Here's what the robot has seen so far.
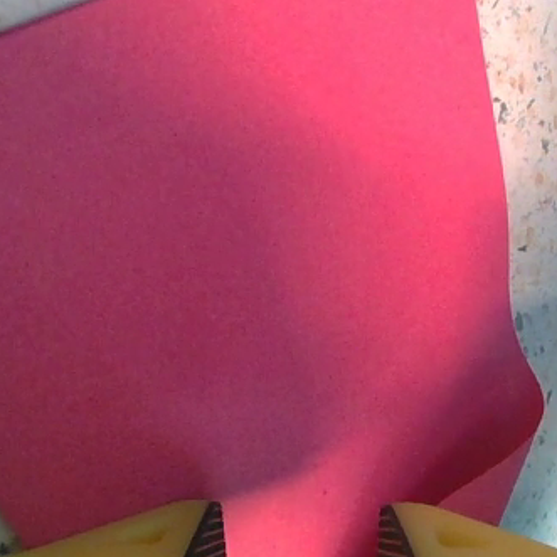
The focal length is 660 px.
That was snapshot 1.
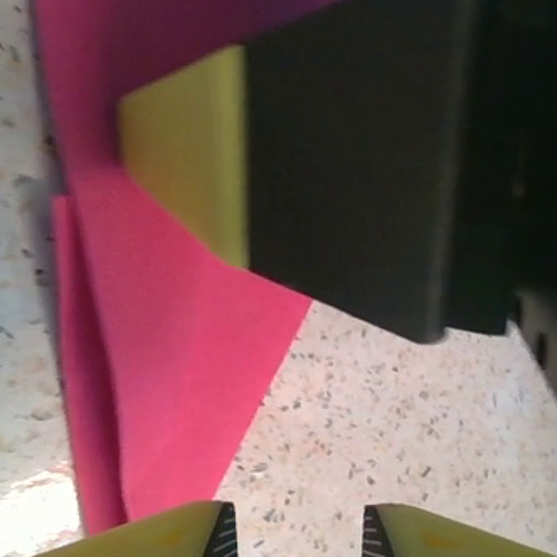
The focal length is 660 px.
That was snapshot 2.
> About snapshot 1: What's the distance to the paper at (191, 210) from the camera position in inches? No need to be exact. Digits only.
3
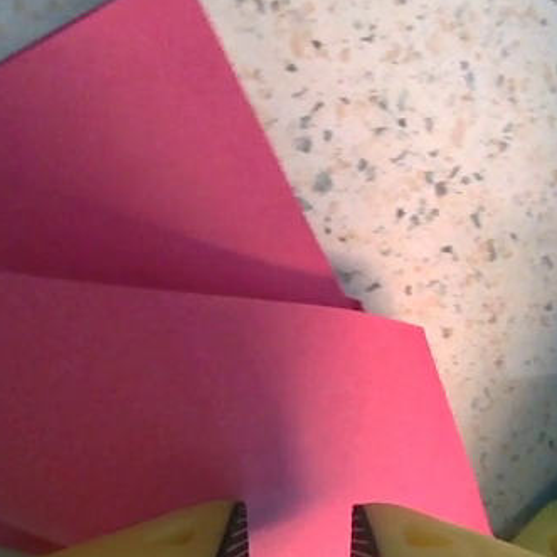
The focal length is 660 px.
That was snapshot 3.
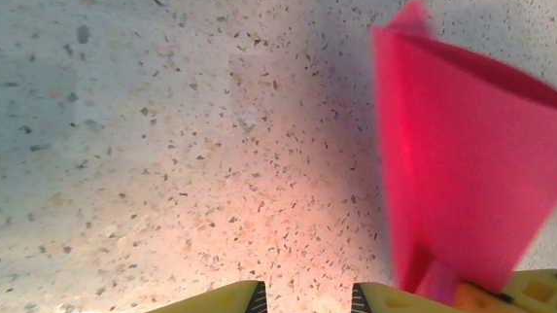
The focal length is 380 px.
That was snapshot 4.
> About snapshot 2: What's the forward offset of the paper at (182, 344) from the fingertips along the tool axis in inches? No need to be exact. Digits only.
2
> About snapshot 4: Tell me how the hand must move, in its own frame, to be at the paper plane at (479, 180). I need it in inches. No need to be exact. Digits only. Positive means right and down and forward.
[+2, +0, +2]
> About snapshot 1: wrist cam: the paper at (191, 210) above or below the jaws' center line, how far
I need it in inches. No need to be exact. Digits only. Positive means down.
-2
